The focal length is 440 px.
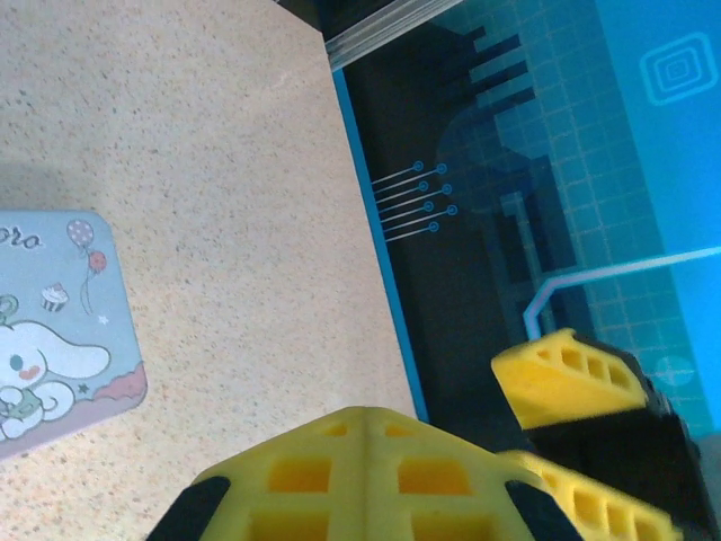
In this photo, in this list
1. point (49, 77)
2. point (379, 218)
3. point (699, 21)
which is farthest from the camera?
point (379, 218)

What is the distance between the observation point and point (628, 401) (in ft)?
0.587

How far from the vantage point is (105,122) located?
382mm

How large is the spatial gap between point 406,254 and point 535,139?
0.283 metres

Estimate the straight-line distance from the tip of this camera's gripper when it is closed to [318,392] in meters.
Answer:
0.465

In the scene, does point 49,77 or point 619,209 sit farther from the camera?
point 619,209

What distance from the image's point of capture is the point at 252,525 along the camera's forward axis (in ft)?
0.189

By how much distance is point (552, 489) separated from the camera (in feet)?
0.475

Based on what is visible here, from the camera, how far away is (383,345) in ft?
2.302

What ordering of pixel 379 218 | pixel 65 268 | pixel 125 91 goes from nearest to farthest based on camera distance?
pixel 65 268
pixel 125 91
pixel 379 218

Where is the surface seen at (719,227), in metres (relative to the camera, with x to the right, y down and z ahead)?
(0.473, -0.056, 0.572)

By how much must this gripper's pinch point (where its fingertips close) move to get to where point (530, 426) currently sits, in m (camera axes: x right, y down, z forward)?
(0.080, 0.041, 0.116)

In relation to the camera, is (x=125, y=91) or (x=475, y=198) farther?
(x=475, y=198)

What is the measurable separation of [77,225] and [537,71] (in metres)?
0.659

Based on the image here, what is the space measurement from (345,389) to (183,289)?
0.889 ft

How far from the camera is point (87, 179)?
35.6 cm

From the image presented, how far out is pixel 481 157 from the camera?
2.356ft

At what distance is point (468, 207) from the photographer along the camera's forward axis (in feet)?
2.412

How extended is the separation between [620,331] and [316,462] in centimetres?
68.8

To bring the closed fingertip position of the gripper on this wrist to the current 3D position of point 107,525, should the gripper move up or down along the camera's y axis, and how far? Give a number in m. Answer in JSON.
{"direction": "down", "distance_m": 0.149}

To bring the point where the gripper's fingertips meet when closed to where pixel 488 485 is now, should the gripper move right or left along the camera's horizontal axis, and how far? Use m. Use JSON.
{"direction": "right", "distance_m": 0.017}

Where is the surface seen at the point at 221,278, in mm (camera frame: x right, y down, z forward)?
(-144, 9, 454)

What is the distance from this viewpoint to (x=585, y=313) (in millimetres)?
658

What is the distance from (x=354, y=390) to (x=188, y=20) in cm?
50.2

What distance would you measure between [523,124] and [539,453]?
1.925ft

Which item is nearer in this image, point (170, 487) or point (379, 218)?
point (170, 487)

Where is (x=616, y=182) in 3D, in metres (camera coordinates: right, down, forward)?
(0.369, -0.126, 0.626)
